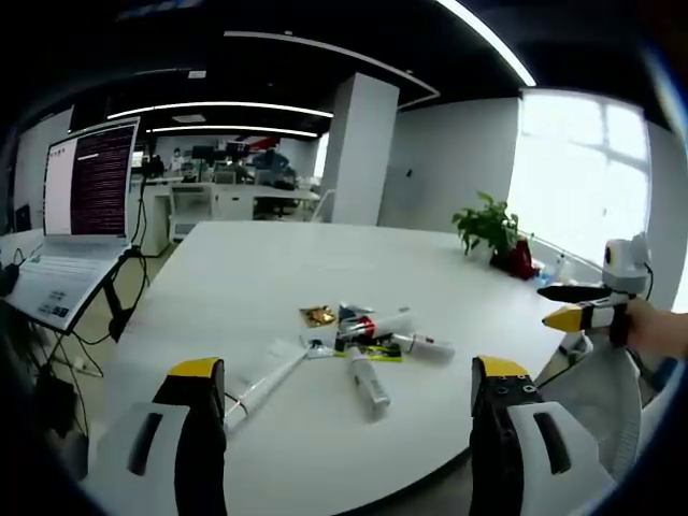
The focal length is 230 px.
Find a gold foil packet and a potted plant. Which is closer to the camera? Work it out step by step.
Gold foil packet: pixel (318, 316), depth ≈ 44.6 cm
Potted plant: pixel (488, 226), depth ≈ 92.5 cm
Depths: 44.6 < 92.5
Closer to the camera: gold foil packet
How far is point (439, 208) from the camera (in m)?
3.026
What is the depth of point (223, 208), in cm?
206.9
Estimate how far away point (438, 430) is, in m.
0.223
